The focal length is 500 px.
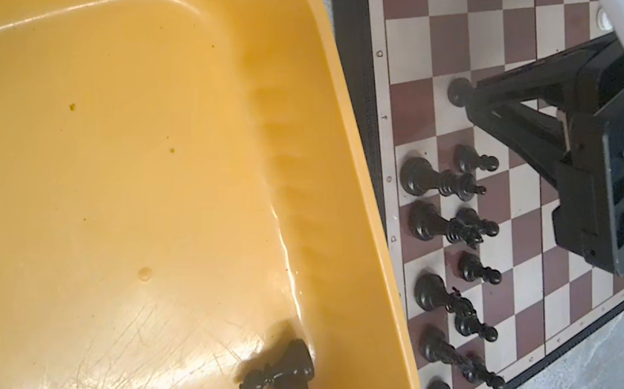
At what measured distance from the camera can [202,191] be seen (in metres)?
0.228

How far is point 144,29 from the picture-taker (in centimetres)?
20.1

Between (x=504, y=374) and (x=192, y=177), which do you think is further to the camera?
(x=504, y=374)

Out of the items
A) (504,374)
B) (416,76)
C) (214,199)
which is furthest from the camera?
(504,374)

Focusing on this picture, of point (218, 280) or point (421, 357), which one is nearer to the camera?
point (218, 280)

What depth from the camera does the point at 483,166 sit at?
28.3cm

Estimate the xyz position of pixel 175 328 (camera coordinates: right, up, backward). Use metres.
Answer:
(-0.062, -0.055, -0.232)

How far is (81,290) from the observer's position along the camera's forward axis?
20.7cm

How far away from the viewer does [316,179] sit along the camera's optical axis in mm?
219

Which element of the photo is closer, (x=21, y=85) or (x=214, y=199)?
(x=21, y=85)

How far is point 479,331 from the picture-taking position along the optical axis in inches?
11.94

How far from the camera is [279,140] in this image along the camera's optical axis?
0.749 feet

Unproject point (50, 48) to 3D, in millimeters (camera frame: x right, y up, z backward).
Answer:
(-99, 52, -185)

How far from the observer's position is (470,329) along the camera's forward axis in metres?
0.309

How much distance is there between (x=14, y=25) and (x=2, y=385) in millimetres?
127

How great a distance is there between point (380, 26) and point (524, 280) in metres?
0.198

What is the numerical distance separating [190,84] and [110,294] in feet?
0.291

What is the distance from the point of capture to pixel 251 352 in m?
0.258

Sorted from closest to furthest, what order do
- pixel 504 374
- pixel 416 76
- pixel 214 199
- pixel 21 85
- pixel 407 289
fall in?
1. pixel 21 85
2. pixel 214 199
3. pixel 416 76
4. pixel 407 289
5. pixel 504 374

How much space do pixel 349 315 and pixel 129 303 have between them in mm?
100

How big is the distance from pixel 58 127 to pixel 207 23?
0.238ft

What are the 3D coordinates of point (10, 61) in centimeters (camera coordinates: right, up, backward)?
(-11.1, 4.6, -17.8)

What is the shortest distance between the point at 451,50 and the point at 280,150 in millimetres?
119
